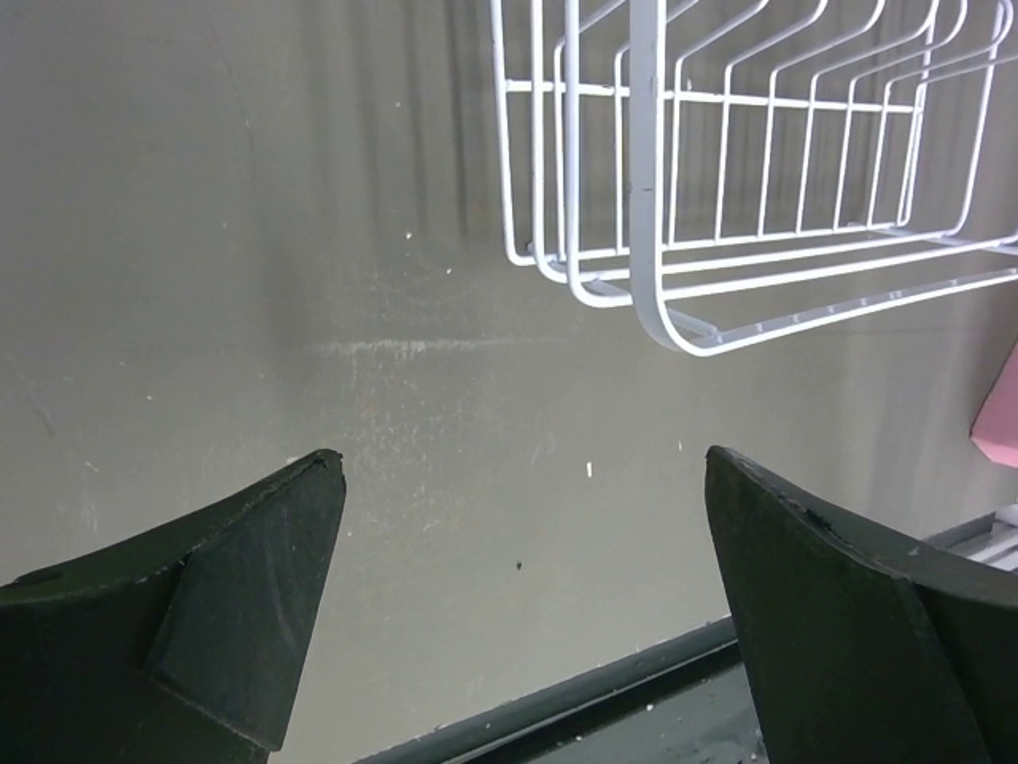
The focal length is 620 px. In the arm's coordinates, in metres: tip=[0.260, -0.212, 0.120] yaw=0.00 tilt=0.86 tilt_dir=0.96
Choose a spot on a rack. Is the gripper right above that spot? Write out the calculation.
Rack: at (729, 152)
Where the gripper would land: (370, 388)
Error right in the image ≈ 0.183 m
Error up in the image ≈ 0.099 m
Image right, in the arm's axes = (cos(yaw), sin(yaw)) = (cos(0.00), sin(0.00)) = (1.000, 0.000)
Image up, in the arm's axes = (-sin(yaw), cos(yaw)) = (0.000, 1.000)
Move = error right × image right + error up × image up = 0.183 × (1.000, 0.000) + 0.099 × (0.000, 1.000) = (0.183, 0.099) m
New position = tip + move = (0.260, -0.212) + (0.183, 0.099) = (0.443, -0.113) m
Distance to move = √(0.183² + 0.099²) = 0.208 m
Lined up (within 0.02 m)? 0.208 ≥ 0.02, so no
